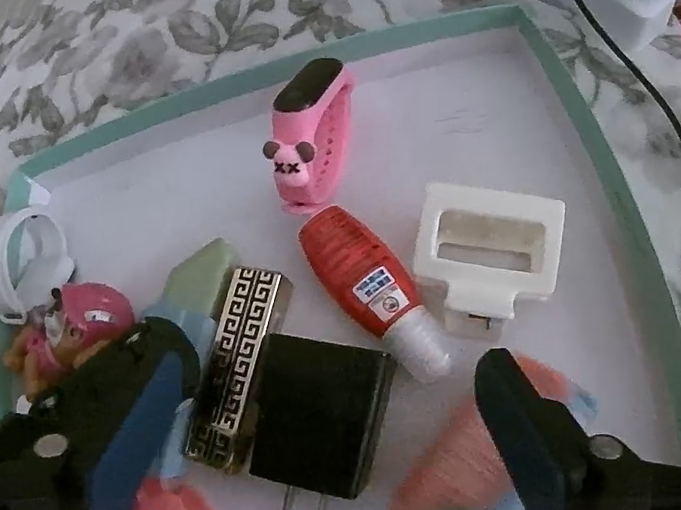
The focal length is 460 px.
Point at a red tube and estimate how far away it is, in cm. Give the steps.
Location: (351, 262)
Endpoints: (314, 215), (444, 374)
Span in pixels = √((444 − 314)² + (374 − 215)²) = 205 px
Real span ≈ 7.6 cm
Depth = focal length × real span / span in pixels = 460 × 7.6 / 205 = 17.1 cm
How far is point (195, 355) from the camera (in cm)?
15.9
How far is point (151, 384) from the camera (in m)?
0.090
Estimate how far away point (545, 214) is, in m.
0.145
